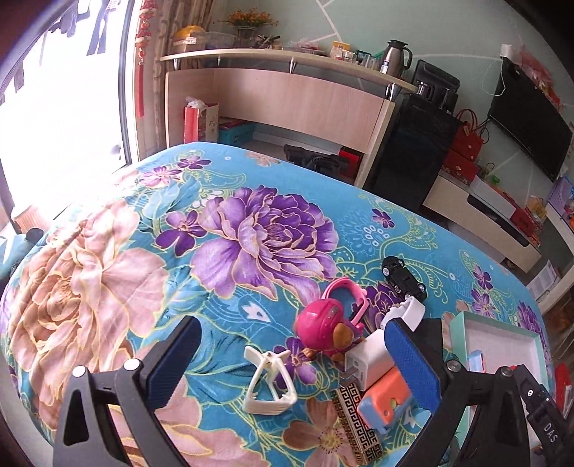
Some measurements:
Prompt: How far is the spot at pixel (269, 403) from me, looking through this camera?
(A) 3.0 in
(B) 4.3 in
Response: B

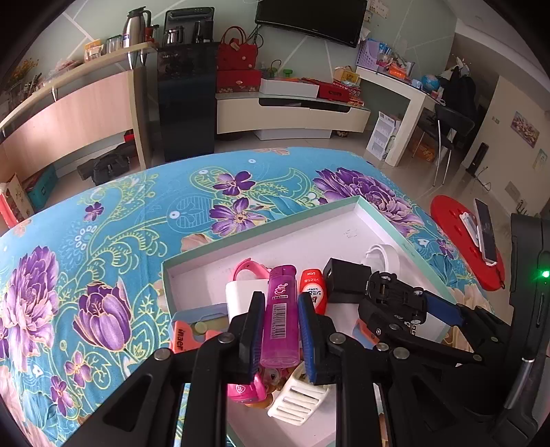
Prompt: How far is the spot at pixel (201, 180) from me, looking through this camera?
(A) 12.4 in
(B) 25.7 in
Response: A

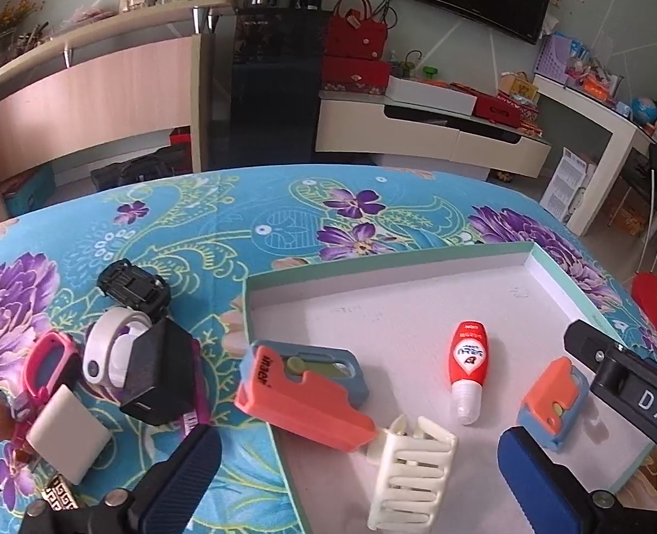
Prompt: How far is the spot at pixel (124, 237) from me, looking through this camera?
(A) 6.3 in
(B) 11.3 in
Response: B

